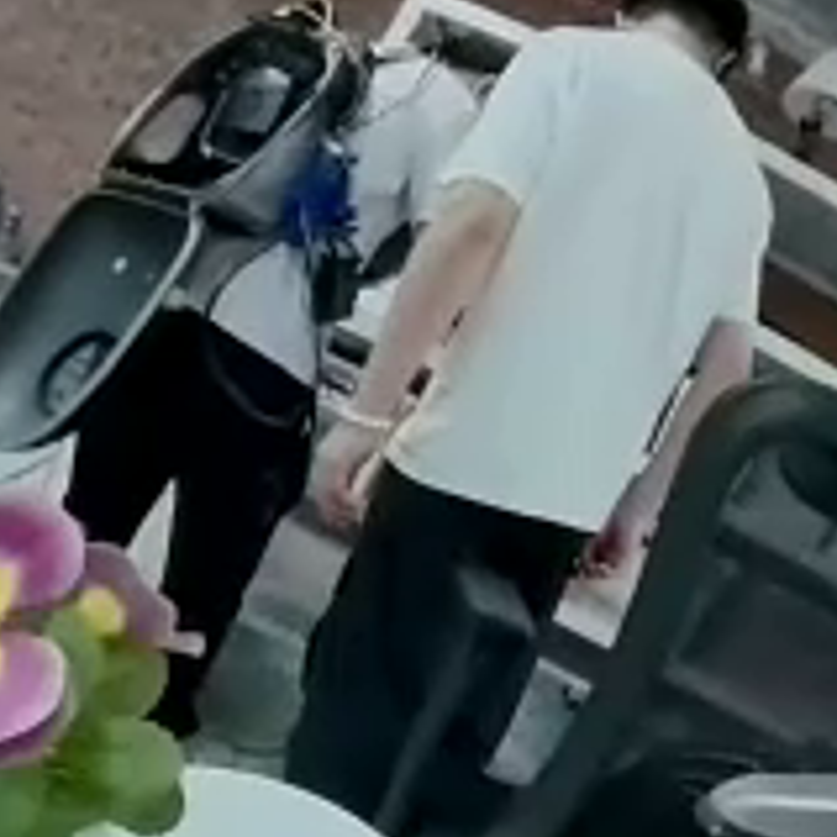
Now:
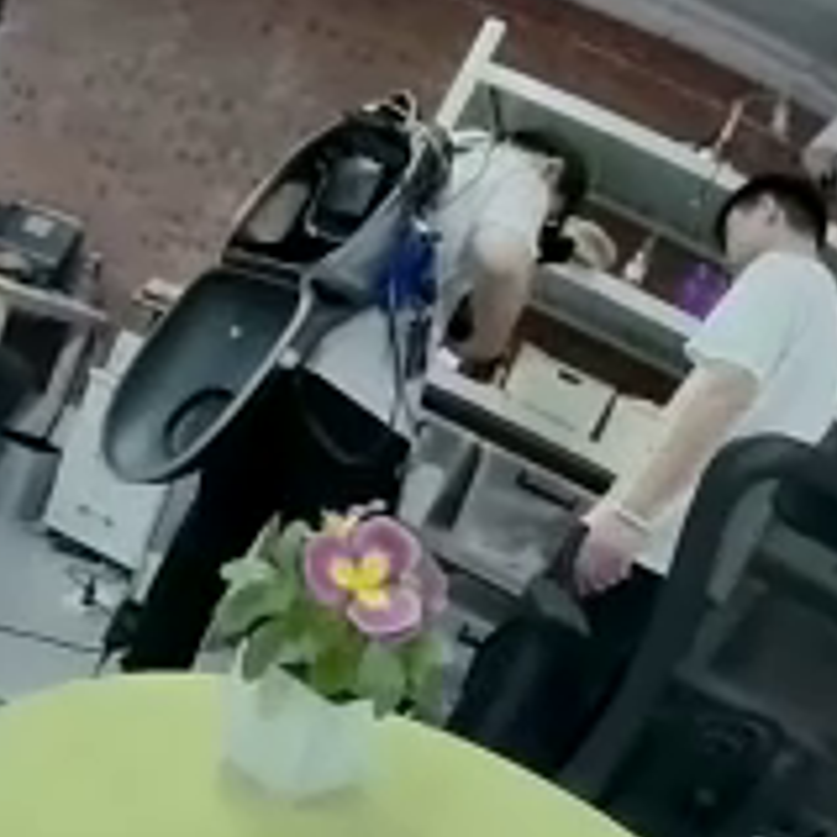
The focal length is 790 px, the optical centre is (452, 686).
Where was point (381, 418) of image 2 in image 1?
[288, 369]
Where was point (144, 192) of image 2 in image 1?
[68, 141]
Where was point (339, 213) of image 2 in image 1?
[241, 131]
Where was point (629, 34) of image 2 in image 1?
out of view
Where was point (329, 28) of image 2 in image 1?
out of view
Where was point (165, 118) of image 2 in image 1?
[93, 63]
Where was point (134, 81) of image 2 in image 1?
[61, 25]
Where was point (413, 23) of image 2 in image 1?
out of view
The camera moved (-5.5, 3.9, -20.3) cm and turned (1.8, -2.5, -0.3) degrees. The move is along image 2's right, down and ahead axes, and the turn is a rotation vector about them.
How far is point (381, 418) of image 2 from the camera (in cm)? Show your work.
In image 1: (288, 369)
Lens distortion: too large to triangulate
Depth by eye ≈ 129.6 cm
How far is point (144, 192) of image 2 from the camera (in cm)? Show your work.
In image 1: (68, 141)
Lens distortion: too large to triangulate
Depth by eye ≈ 255.2 cm
